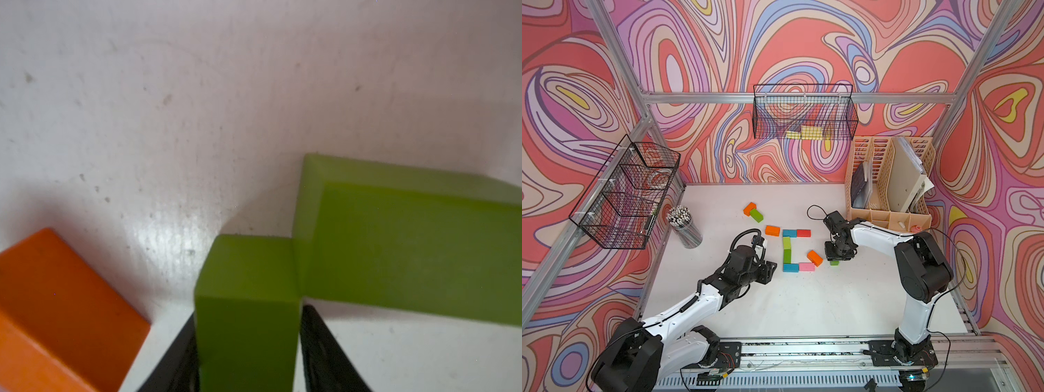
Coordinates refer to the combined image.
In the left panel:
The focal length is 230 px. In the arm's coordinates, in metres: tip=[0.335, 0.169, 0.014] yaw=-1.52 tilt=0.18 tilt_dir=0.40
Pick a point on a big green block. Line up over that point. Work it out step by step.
Big green block: pixel (441, 244)
Where the gripper would land: (259, 308)
Error right in the picture ≈ 0.044 m
Error up in the picture ≈ 0.049 m
Picture right, in the arm's axes = (cos(yaw), sin(yaw)) = (cos(-1.52), sin(-1.52)) = (0.051, -0.999)
Picture up, in the arm's axes = (-sin(yaw), cos(yaw)) = (0.999, 0.051)
Move = error right × picture right + error up × picture up = 0.044 × (0.051, -0.999) + 0.049 × (0.999, 0.051) = (0.051, -0.041) m
New position = tip + move = (0.335, 0.169) + (0.051, -0.041) = (0.386, 0.128) m
Length of the move = √(0.051² + (-0.041)²) = 0.065 m
Already lined up (within 0.02 m)? 0.065 ≥ 0.02, so no
